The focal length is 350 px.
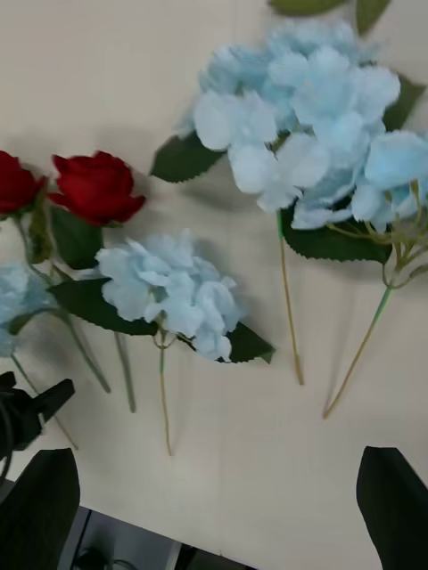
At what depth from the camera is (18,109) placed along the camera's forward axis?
39.9cm

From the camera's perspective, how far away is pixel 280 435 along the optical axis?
0.389 metres

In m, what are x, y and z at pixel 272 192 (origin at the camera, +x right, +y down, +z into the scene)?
(0.044, -0.066, 0.247)

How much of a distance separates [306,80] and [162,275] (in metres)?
0.180

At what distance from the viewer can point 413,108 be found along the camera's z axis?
0.271 meters

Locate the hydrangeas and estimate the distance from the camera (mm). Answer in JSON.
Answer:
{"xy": [293, 125], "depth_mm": 236}

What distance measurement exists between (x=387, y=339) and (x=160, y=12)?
0.370 m

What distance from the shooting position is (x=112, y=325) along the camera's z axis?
1.031 ft

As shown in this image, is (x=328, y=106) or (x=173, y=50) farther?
(x=173, y=50)

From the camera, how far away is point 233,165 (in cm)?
23.6

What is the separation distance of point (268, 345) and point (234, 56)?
0.254m

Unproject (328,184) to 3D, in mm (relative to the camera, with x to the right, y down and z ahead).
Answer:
(80, -68, 235)

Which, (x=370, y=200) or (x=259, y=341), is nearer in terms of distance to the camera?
(x=370, y=200)

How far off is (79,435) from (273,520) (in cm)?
28.5

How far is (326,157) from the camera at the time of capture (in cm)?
21.6

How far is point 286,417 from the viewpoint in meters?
0.381

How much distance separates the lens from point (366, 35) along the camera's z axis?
10.72 inches

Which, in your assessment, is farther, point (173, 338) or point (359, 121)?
point (173, 338)
